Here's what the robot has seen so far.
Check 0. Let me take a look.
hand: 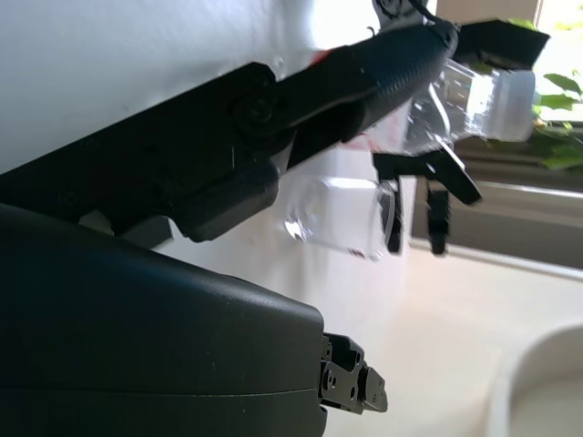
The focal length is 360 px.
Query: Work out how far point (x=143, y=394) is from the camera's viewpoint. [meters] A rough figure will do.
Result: 0.06
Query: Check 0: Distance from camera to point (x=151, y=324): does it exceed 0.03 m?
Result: yes
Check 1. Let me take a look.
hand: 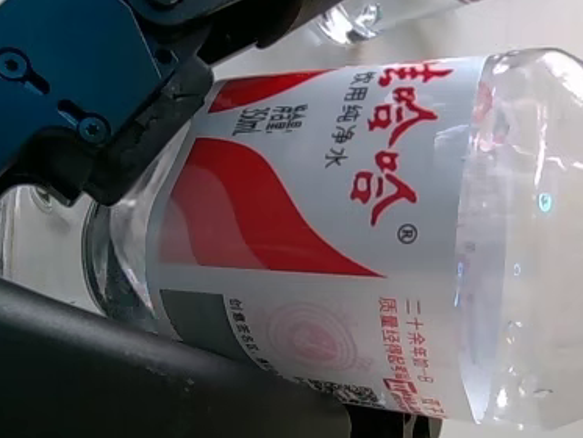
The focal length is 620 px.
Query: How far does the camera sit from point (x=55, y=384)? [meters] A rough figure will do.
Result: 0.06
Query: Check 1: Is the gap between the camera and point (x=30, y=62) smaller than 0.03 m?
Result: no
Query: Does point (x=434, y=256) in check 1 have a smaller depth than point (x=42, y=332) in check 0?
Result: no
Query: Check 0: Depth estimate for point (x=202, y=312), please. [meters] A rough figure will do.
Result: 0.06
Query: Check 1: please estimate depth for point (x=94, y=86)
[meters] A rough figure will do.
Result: 0.08
